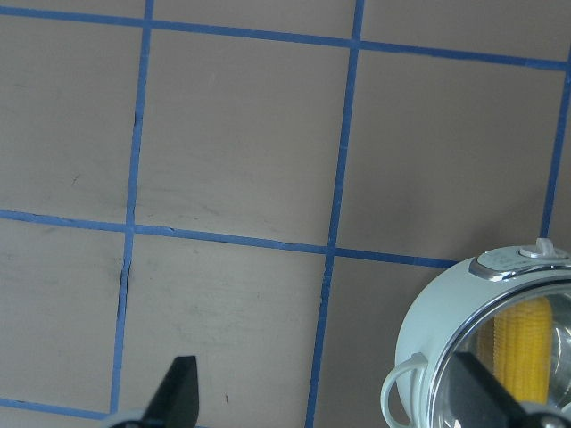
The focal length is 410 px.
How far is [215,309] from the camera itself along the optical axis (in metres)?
0.491

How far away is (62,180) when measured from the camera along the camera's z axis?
0.489 m

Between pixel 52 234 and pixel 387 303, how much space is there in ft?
1.336

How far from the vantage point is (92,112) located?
48.2cm

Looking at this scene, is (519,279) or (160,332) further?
(160,332)

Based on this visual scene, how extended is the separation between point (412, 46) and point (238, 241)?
29.6 cm

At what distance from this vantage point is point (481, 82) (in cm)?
46.2

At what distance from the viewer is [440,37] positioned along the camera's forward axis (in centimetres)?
46.1

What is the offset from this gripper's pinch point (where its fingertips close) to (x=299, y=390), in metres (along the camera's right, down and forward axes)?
(0.000, 0.153, 0.333)

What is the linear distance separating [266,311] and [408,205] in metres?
0.207

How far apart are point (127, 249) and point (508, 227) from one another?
44.4cm

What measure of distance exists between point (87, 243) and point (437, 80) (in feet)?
1.471

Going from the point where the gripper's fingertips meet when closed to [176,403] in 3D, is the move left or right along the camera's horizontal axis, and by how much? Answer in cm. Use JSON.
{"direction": "left", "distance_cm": 4.5}

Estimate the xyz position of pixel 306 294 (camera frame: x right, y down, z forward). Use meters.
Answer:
(0.020, 0.096, 0.486)

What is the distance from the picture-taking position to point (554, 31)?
0.455m

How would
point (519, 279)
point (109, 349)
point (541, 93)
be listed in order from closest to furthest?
1. point (519, 279)
2. point (541, 93)
3. point (109, 349)

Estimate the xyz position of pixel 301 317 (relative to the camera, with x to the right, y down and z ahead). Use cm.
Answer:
(1.4, 12.4, 48.8)

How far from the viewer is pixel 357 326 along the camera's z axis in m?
0.486

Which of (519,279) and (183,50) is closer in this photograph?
(519,279)

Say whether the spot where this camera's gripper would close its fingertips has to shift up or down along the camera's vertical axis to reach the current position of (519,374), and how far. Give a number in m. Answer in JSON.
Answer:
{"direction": "down", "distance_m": 0.096}

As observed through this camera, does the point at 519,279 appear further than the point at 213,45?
No

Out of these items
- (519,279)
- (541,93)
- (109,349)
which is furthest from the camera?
(109,349)

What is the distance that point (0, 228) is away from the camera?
19.50 inches

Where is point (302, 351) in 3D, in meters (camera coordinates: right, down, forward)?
(0.016, 0.165, 0.490)

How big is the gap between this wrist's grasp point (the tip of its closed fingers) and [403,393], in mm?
294

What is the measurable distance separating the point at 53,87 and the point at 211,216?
0.784 feet

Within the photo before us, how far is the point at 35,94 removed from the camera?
19.02 inches
